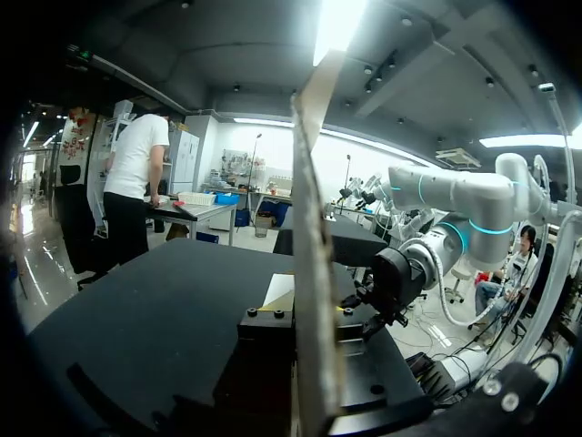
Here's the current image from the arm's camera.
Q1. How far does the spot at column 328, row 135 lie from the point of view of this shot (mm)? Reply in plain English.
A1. The z-distance from the camera to the spot at column 328, row 135 is 4468 mm.

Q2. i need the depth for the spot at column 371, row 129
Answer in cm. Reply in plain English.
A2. The spot at column 371, row 129 has a depth from the camera of 394.9 cm.

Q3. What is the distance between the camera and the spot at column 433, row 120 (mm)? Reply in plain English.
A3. The spot at column 433, row 120 lies at roughly 3101 mm from the camera.

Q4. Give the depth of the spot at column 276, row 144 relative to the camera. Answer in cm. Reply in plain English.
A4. The estimated depth of the spot at column 276, row 144 from the camera is 444.8 cm.

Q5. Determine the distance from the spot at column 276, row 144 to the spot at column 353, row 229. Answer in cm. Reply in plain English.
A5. The segment joining the spot at column 276, row 144 and the spot at column 353, row 229 has a length of 375.4 cm.

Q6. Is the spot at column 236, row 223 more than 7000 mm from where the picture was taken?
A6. No

